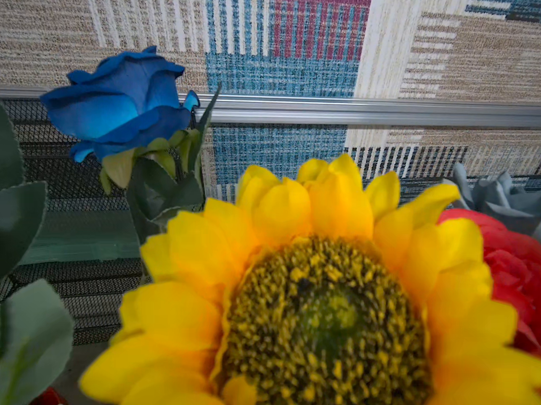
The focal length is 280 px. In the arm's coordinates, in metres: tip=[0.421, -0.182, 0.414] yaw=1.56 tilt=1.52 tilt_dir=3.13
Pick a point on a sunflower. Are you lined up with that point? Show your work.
Sunflower: pixel (327, 323)
Going straight down, the gripper lands at: (303, 356)
Error right in the image ≈ 0.004 m
Error up in the image ≈ -0.009 m (measured parallel to the ground, though from here the point appears above the landing spot)
Image right, in the arm's axes = (cos(yaw), sin(yaw)) = (cos(1.56), sin(1.56)) = (0.011, 1.000)
Image up, in the arm's axes = (-sin(yaw), cos(yaw)) = (-1.000, 0.011)
Move = error right × image right + error up × image up = 0.004 × (0.011, 1.000) + (-0.009) × (-1.000, 0.011) = (0.009, 0.004) m
New position = tip + move = (0.421, -0.182) + (0.009, 0.004) = (0.430, -0.178) m
Length of the move = √(0.009² + 0.004²) = 0.010 m
Lined up (within 0.02 m)? 0.010 < 0.02, so yes
